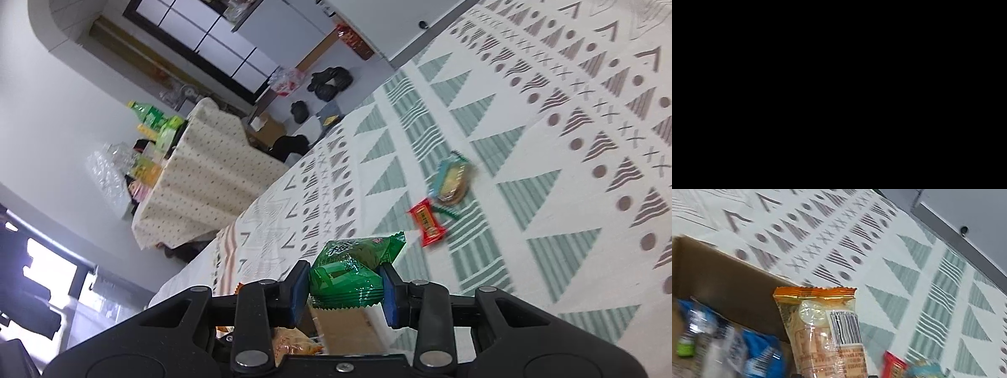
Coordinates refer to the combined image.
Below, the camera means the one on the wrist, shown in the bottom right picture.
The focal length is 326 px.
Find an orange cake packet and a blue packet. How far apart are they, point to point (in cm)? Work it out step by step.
Orange cake packet: pixel (832, 368), depth: about 14.7 cm
Blue packet: pixel (762, 359), depth: about 29.9 cm
Gap in the image plane: about 7.1 cm
Depth gap = 29.9 - 14.7 = 15.2 cm
Straight-line distance = sqrt(gap in the image plane^2 + depth gap^2) = sqrt(7.1^2 + 15.2^2) = 16.8 cm
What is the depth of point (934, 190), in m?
1.556
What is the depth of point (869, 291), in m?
0.478
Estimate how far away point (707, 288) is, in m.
0.300
